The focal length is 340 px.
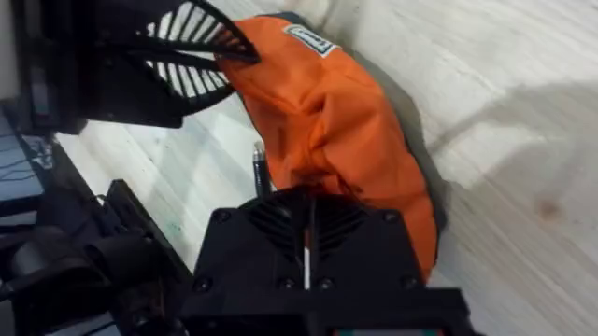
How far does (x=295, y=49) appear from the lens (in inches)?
8.91

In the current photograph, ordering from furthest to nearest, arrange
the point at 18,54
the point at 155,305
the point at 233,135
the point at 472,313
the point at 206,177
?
the point at 155,305 → the point at 206,177 → the point at 233,135 → the point at 472,313 → the point at 18,54

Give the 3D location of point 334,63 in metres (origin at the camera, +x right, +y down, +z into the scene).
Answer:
(0.020, -0.065, 0.224)

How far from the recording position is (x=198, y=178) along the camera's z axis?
1.200 feet

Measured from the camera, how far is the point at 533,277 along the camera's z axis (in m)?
0.21

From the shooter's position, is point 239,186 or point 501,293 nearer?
point 501,293

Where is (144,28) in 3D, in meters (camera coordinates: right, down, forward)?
(-0.082, -0.070, 0.177)

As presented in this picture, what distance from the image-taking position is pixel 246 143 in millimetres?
324

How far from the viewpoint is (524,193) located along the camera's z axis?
20.7 cm

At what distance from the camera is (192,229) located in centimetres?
37.9

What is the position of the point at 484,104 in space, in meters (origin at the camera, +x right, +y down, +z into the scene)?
(0.114, -0.037, 0.214)

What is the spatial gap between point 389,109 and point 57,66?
6.93 inches

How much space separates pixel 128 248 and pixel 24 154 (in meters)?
2.96

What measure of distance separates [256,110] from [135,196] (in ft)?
0.93

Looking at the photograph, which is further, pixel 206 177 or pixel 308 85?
pixel 206 177

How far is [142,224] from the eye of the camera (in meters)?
0.41

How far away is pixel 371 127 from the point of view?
200 millimetres

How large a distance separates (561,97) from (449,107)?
0.193 ft

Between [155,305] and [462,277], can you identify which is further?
[155,305]

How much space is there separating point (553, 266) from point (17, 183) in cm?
319.8

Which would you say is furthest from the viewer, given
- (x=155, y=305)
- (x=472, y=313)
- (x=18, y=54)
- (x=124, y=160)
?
(x=124, y=160)

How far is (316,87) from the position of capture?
21.3 cm

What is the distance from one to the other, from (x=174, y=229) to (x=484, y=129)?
1.097 feet
